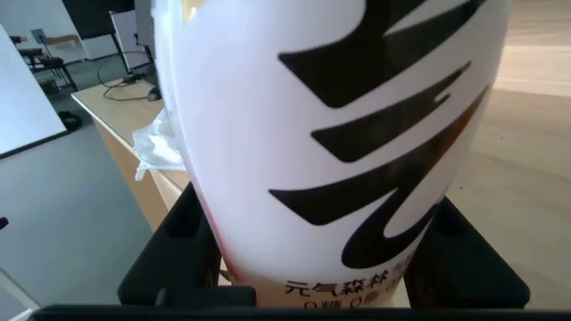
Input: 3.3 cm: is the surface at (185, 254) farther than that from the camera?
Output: Yes.
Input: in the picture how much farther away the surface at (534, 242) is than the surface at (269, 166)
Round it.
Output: 17 cm.
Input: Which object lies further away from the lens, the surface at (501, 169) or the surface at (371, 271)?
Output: The surface at (501, 169).
